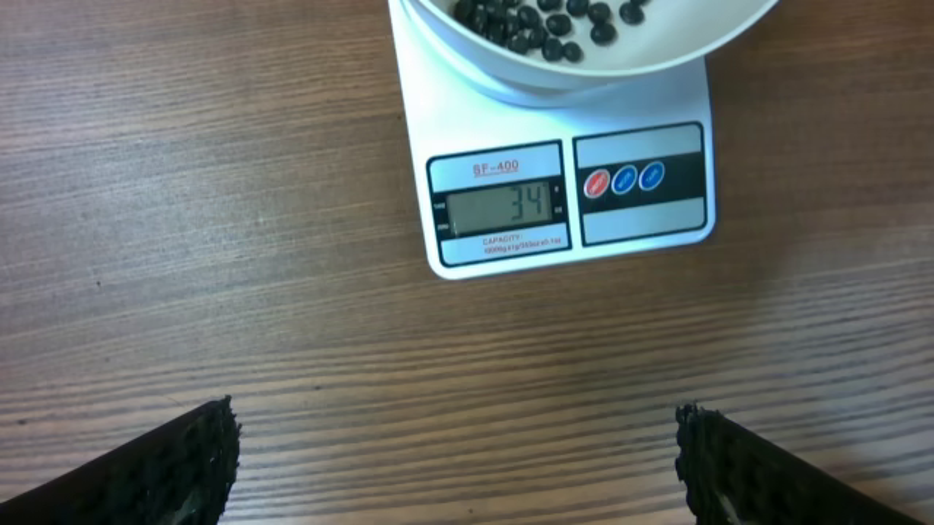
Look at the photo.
<question>How far ahead along the tool axis is the button at [653, 172] from the TCP?
1: 263 millimetres 2: 165 millimetres</question>
<answer>2</answer>
<question>State the lateral offset of the button at [653, 172] with respect to the gripper tips.
1: 94 millimetres to the left 2: 94 millimetres to the right</question>
<answer>2</answer>
<question>Along the gripper's own up/down axis, how far is the button at [653, 172] from the gripper's pointing line? Roughly is fine.</question>
<answer>8 millimetres up</answer>
<question>Tell me the distance from the viewpoint to the white scale at [572, 183].
1: 237 millimetres 2: 501 millimetres</question>
<answer>1</answer>
<question>left or right for the white scale at [572, 183]
1: left 2: right</question>
<answer>2</answer>
